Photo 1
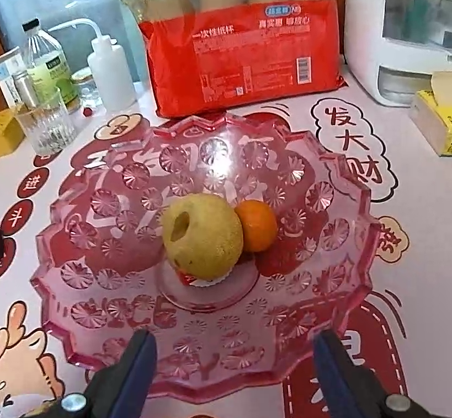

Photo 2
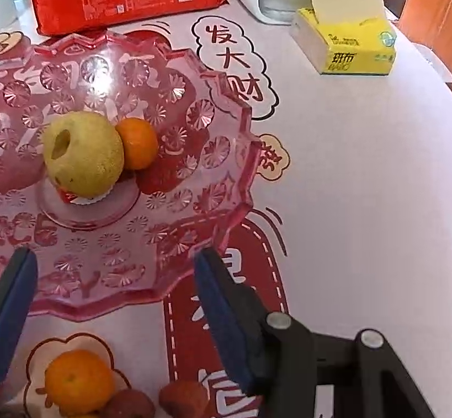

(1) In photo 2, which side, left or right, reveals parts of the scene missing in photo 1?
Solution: right
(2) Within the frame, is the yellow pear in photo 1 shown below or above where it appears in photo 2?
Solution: below
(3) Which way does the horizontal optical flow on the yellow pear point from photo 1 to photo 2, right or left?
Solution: left
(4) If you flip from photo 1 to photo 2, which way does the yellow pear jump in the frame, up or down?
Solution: up
